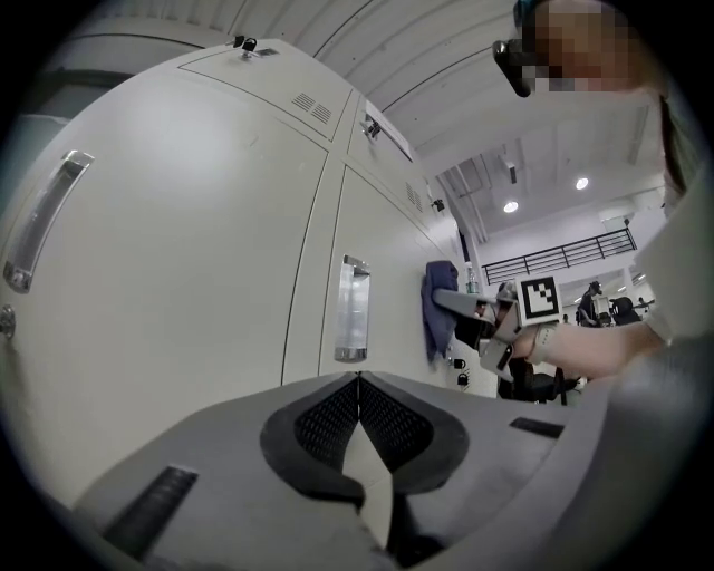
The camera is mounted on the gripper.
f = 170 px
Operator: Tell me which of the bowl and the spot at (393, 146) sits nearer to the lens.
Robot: No bowl in view, so I can't say.
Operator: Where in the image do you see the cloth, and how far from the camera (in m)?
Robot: (437, 309), 0.265 metres
